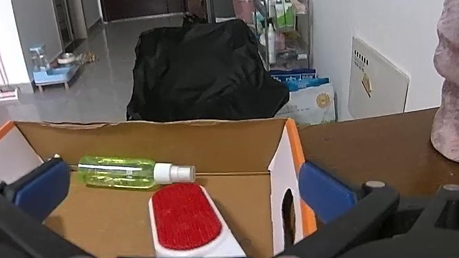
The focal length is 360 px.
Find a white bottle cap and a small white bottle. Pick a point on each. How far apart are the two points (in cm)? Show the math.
White bottle cap: pixel (166, 173), depth ≈ 35.2 cm
Small white bottle: pixel (270, 34), depth ≈ 182.3 cm
Gap across the image ≈ 56.6 cm
Depth gap = 182.3 - 35.2 = 147.1 cm
Total distance = √(gap across the image² + depth gap²) = √(56.6² + 147.1²) = 157.6 cm
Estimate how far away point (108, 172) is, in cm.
36.0
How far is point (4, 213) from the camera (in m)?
0.069
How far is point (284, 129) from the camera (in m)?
0.340
